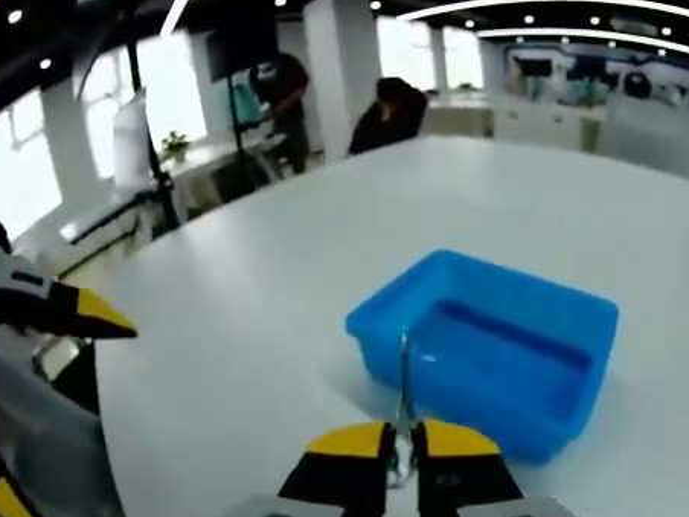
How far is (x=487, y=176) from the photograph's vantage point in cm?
62.0

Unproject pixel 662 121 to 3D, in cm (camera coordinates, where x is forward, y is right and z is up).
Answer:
(75.0, 127.6, 59.9)

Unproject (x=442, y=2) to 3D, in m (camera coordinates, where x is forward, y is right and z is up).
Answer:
(3.735, 1.325, 4.065)

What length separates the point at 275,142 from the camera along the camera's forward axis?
223.9 centimetres

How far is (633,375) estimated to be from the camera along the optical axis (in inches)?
6.46

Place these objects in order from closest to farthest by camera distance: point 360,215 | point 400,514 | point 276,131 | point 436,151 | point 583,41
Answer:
point 400,514
point 360,215
point 436,151
point 276,131
point 583,41

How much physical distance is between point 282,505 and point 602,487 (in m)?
0.19

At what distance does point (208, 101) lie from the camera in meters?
3.88

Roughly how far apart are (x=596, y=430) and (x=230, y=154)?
2.25 m

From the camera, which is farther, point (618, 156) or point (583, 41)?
point (583, 41)

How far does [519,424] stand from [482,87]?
6.57m

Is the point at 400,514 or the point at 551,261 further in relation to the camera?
the point at 551,261

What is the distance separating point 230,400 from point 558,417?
0.831ft

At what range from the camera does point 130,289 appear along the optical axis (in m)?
0.48

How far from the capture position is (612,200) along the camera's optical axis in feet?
1.41

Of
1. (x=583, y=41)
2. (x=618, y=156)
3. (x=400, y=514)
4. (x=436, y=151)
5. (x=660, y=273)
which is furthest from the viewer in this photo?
(x=583, y=41)

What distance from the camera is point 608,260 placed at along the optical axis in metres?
0.29

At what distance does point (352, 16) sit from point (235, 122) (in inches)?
115.46

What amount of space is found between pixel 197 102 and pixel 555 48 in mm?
5768

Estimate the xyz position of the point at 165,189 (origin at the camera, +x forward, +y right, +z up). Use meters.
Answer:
(0.791, -0.507, 0.187)

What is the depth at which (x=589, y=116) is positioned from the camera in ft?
5.88

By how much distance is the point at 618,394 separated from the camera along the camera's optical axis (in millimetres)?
158
